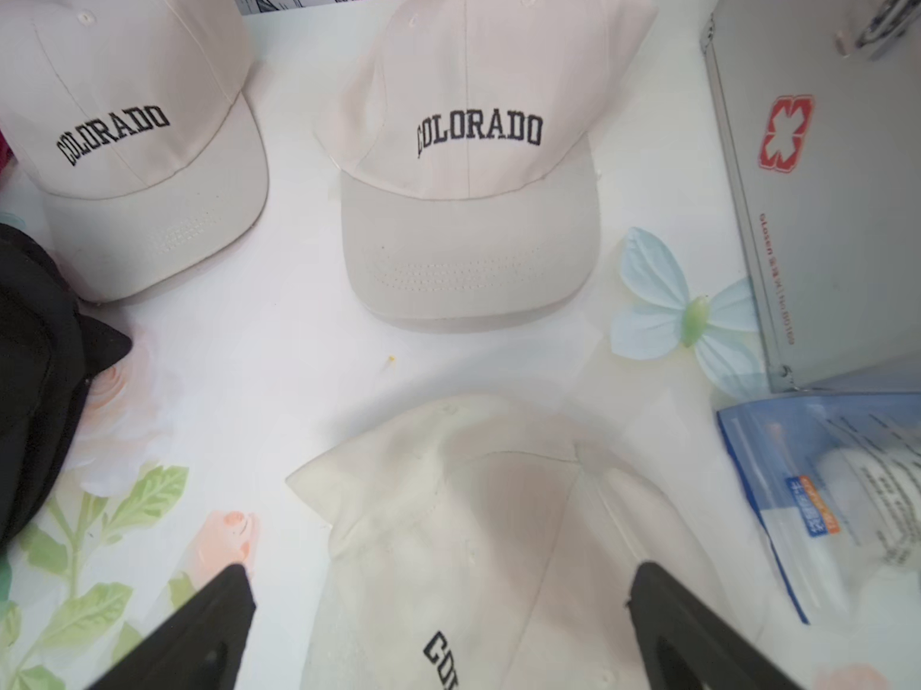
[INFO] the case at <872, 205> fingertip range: 219 millimeters.
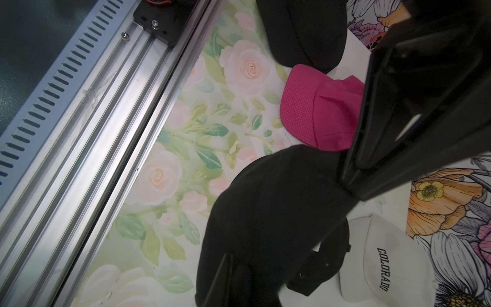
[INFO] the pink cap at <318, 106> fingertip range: 355 millimeters.
